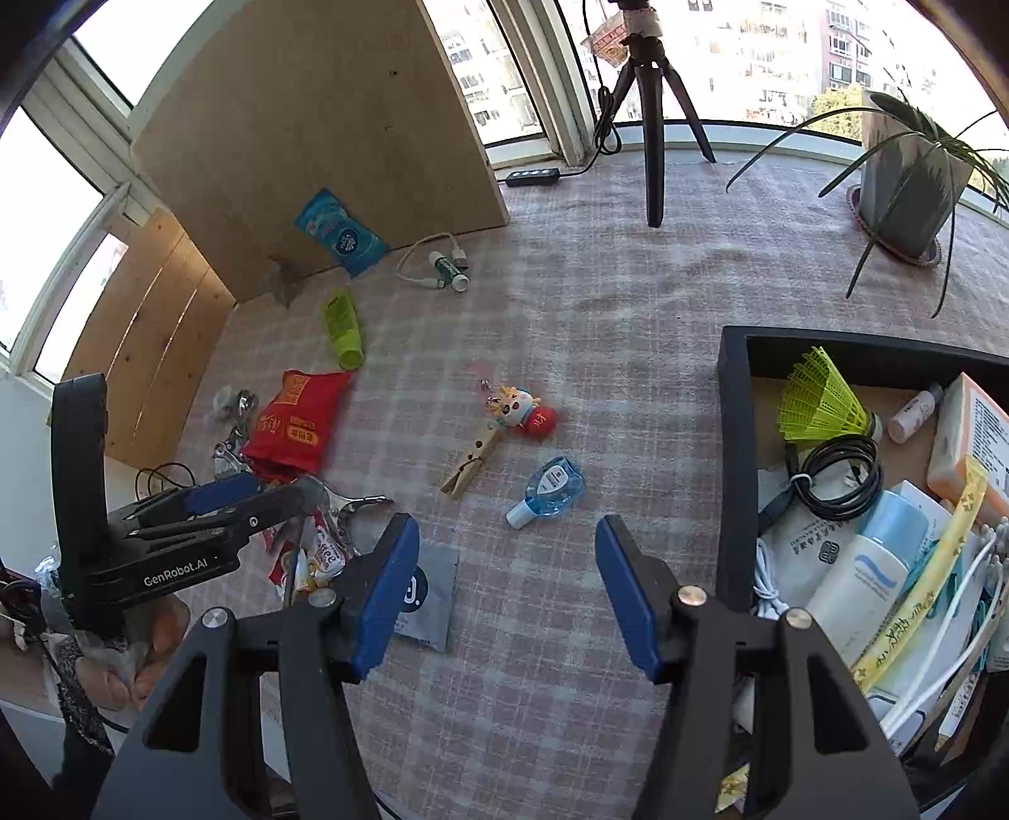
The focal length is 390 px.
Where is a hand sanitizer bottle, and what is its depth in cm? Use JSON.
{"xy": [555, 485], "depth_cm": 23.7}
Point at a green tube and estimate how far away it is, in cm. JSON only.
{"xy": [338, 314], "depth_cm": 40.6}
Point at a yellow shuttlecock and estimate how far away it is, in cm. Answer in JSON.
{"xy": [821, 408], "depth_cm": 16.1}
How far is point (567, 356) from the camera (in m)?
0.292
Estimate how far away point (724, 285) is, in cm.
26.8
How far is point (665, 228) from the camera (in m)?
0.310
